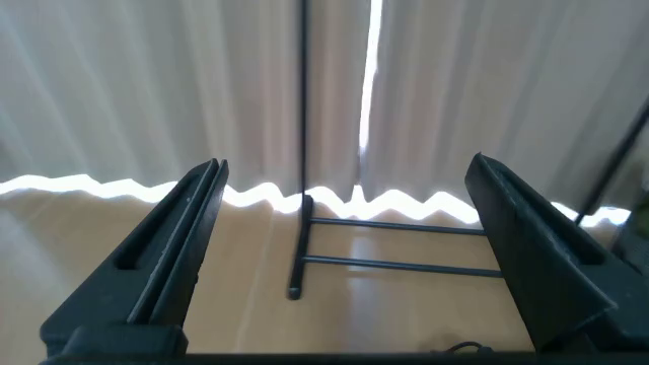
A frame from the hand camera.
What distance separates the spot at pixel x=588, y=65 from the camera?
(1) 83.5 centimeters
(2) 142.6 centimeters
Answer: (1) 83.5 centimeters
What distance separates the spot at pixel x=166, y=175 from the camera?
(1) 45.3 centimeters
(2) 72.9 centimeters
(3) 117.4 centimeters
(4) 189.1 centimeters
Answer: (3) 117.4 centimeters
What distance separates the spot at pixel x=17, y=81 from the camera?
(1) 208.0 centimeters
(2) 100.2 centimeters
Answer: (2) 100.2 centimeters
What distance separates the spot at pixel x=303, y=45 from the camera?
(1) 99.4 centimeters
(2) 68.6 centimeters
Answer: (2) 68.6 centimeters
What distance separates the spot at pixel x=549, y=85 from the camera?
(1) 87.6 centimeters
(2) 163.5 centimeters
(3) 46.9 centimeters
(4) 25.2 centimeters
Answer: (1) 87.6 centimeters
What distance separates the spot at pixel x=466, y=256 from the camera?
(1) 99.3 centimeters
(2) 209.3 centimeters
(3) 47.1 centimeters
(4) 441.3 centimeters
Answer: (1) 99.3 centimeters
